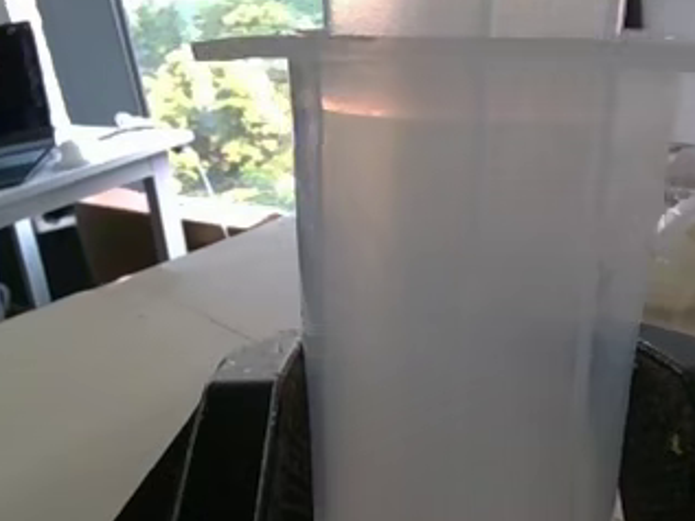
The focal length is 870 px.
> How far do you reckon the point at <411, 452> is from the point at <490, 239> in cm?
2.2 centimetres
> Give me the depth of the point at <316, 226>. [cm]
8.4 centimetres
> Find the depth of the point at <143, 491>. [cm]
6.9 centimetres
